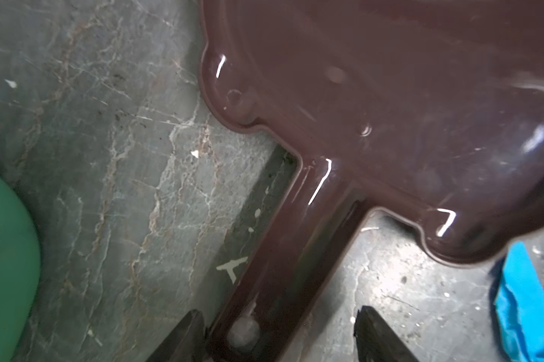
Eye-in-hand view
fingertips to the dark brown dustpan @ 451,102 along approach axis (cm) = 4.0
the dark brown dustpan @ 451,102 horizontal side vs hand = right
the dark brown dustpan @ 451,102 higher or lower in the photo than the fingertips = higher
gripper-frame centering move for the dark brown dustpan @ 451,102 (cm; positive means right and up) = (6.8, 6.9)
